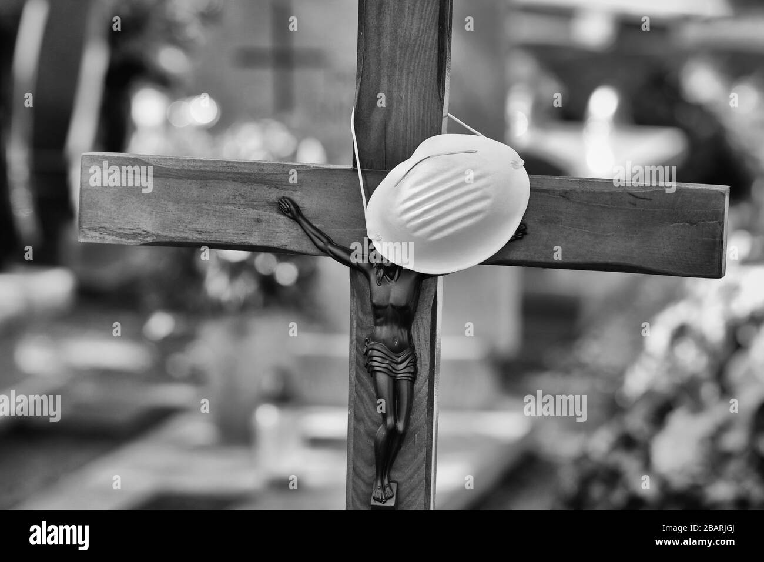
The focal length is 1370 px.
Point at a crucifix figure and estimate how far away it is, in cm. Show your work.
Location: (381, 341)
Edge pixels: (297, 203), (392, 495)
Span in pixels = sqrt((392 - 297)**2 + (495 - 203)**2) = 307 px
Physical span ~ 23.4 cm
Depth = focal length * physical span / span in pixels = 1370 * 23.4 / 307 = 104.4 cm
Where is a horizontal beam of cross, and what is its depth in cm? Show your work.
Location: (336, 213)
Edge pixels: (84, 198), (721, 231)
Span in pixels = sqrt((721 - 84)**2 + (231 - 198)**2) = 638 px
Physical span ~ 50.1 cm
Depth = focal length * physical span / span in pixels = 1370 * 50.1 / 638 = 107.6 cm
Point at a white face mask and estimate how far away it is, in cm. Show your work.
Location: (448, 204)
Edge pixels: (374, 242), (523, 167)
Span in pixels = sqrt((523 - 374)**2 + (242 - 167)**2) = 167 px
Physical span ~ 12.2 cm
Depth = focal length * physical span / span in pixels = 1370 * 12.2 / 167 = 100.1 cm
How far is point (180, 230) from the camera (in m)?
1.086
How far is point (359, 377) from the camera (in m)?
1.064
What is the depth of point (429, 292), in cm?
106.0
